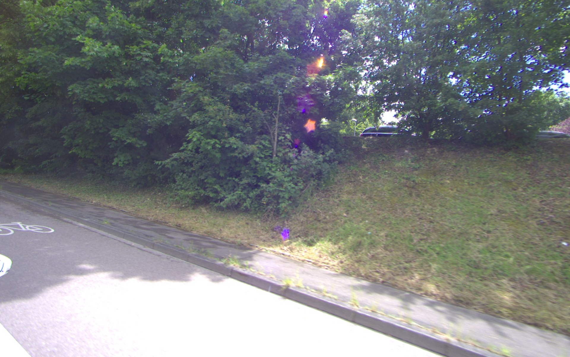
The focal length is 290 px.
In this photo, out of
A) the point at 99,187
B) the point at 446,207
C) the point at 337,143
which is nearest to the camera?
the point at 446,207

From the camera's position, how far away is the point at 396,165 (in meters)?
10.1

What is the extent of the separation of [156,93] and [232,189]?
4784 mm

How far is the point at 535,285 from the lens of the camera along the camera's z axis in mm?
4670

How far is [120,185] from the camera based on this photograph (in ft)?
40.7

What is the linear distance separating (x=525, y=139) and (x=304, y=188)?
25.3 ft

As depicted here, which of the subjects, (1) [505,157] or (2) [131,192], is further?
(2) [131,192]

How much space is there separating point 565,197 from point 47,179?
19.8 m

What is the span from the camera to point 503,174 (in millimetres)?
8520

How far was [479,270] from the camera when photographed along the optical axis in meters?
5.10

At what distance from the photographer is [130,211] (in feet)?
29.5

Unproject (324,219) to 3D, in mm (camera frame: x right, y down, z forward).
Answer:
(1023, 829, 7740)

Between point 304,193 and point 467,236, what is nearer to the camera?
point 467,236

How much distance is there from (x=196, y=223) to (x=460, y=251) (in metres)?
6.26

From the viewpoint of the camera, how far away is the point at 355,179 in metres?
9.64

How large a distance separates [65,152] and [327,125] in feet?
40.5

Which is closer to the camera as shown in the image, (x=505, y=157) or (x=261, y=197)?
(x=261, y=197)

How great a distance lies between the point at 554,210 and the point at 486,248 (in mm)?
2484

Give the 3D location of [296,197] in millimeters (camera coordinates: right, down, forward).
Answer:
(294, 301, 8448)

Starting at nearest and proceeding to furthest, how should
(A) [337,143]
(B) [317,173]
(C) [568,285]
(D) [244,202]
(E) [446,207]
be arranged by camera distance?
1. (C) [568,285]
2. (E) [446,207]
3. (D) [244,202]
4. (B) [317,173]
5. (A) [337,143]

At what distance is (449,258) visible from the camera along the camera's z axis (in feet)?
18.1

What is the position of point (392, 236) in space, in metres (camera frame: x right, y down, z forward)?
(2.37, 1.05, 6.51)

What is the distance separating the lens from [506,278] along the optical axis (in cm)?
485
